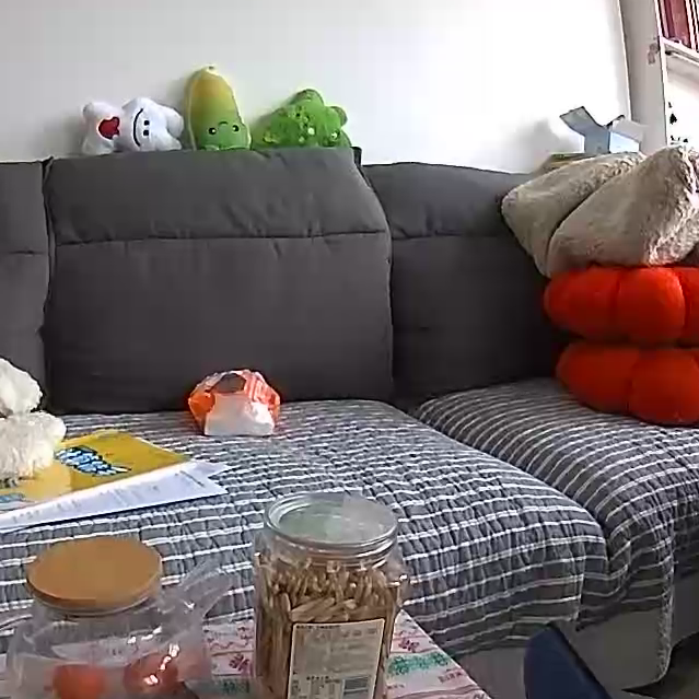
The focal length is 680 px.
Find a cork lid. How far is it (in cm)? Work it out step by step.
Pixel: (111, 571)
Opposite edges: (25, 574), (160, 574)
Apparent size = 160 - 25 = 135 px
Actual size ≈ 8.3 cm
Depth = focal length · actual size / apparent size = 680 · 8.3 / 135 = 41.8 cm
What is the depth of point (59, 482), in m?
0.695
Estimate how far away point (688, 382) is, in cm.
85.0
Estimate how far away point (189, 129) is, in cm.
116.6
